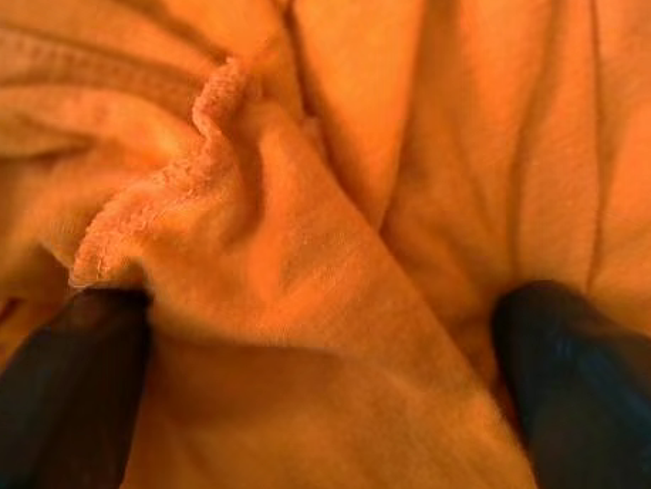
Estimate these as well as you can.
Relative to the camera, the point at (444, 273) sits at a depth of 9.1 centimeters.
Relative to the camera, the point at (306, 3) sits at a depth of 8.0 centimeters.
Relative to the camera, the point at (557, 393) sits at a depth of 7.7 centimeters.
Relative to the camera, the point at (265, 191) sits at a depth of 7.9 centimeters.
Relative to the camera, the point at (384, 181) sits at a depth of 8.2 centimeters.
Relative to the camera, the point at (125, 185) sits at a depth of 7.9 centimeters.
